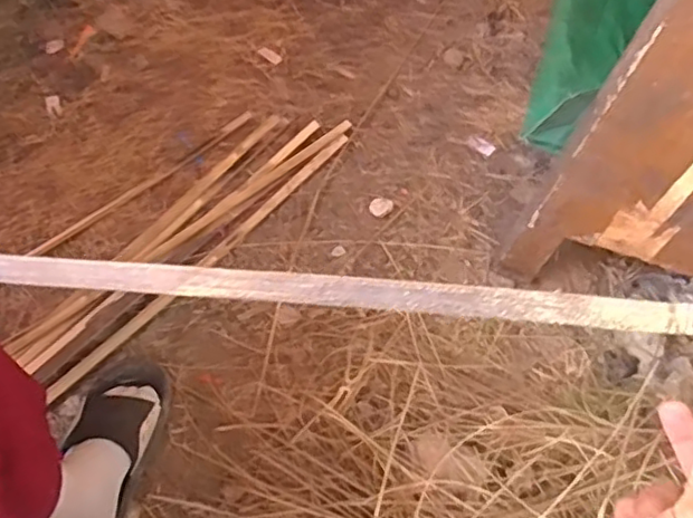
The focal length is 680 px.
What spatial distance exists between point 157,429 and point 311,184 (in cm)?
43.5

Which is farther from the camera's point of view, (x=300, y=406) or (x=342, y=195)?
(x=342, y=195)

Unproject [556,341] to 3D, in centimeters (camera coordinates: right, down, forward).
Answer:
(28.7, 11.4, 93.3)

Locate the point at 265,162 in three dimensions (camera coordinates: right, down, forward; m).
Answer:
(-0.128, -0.151, 1.080)

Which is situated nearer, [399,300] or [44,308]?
[399,300]

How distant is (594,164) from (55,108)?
2.750 feet

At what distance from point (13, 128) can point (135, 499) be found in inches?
24.87

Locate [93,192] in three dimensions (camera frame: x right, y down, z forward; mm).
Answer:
(-387, -100, 1037)

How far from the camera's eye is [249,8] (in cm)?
125.5

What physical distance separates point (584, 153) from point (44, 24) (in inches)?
37.23

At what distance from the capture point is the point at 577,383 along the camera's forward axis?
2.861 feet

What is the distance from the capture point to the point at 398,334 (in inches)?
35.71

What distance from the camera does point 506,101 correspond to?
1.162 m

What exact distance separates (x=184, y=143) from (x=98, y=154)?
0.442 feet

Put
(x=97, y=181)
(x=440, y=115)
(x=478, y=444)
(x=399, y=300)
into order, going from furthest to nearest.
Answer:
(x=440, y=115) > (x=97, y=181) > (x=478, y=444) > (x=399, y=300)

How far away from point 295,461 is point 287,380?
0.368 ft

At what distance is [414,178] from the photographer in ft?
3.526

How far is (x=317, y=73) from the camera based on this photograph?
3.887ft

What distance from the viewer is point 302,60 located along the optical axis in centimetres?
119.9

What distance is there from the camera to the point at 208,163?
107.9 cm

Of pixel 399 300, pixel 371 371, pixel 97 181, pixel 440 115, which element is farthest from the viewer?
pixel 440 115

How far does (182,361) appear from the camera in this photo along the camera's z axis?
905mm

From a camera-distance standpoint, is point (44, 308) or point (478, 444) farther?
point (44, 308)
